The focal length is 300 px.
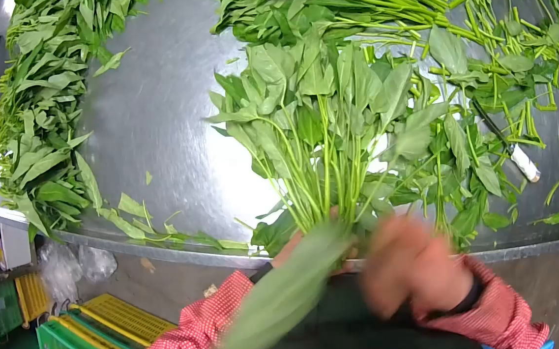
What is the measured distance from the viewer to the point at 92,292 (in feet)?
4.947

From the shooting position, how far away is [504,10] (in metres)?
0.422

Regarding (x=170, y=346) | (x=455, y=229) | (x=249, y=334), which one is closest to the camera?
(x=249, y=334)

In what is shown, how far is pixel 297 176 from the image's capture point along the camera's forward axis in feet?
1.311

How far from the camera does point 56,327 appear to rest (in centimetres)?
92.0

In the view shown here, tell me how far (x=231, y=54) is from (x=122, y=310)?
1.439 meters

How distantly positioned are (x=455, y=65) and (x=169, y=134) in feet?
1.663

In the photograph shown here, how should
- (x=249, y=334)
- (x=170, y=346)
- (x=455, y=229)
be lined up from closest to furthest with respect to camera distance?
1. (x=249, y=334)
2. (x=170, y=346)
3. (x=455, y=229)

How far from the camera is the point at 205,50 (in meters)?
0.491

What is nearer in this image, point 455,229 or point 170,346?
point 170,346

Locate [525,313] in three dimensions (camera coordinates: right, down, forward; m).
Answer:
(0.268, 0.157, 0.222)

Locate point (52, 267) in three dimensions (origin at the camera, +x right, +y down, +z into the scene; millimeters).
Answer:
(-1494, 614, 1487)

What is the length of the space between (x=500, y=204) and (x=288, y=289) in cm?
44.8

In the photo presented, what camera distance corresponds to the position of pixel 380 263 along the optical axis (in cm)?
21.8

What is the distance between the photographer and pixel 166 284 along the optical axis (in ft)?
4.545

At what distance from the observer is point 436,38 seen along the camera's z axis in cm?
42.9

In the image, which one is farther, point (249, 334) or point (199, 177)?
point (199, 177)

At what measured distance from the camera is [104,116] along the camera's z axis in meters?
0.529

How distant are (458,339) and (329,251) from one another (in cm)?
16.5

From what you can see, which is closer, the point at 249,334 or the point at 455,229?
the point at 249,334

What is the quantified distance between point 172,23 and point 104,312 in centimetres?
138.8

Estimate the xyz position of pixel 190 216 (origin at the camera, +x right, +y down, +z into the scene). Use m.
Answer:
(-0.154, 0.073, 0.506)

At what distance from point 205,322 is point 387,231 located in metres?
0.238
